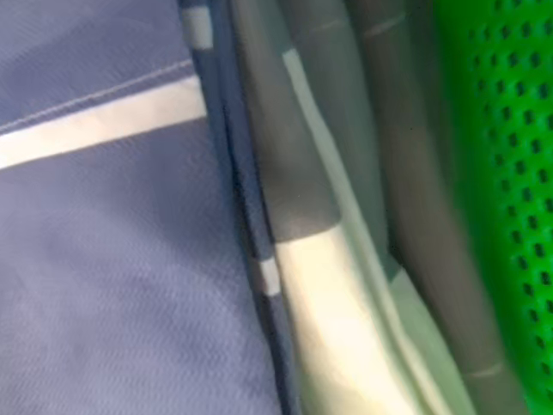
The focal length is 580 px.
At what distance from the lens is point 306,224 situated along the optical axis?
0.418 ft

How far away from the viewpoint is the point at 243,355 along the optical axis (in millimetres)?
128

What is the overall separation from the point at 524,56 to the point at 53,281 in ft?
0.42

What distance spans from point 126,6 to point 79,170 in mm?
36

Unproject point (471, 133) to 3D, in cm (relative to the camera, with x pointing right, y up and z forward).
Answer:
(5.5, 2.0, 19.0)

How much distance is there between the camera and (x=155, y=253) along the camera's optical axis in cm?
13.0

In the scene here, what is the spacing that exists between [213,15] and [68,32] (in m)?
0.04

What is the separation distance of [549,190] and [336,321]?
0.213ft

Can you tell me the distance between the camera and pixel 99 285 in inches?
5.47

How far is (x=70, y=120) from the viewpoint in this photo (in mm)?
131

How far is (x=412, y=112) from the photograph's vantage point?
146 millimetres

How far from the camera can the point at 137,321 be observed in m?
0.14

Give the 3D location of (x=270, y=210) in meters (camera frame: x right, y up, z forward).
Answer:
(-0.002, -0.001, 0.129)

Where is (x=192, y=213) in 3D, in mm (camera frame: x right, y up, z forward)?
(-19, -1, 125)

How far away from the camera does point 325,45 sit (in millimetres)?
134

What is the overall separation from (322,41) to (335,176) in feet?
0.09

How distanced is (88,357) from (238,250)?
0.05m

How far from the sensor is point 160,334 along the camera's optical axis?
135 millimetres
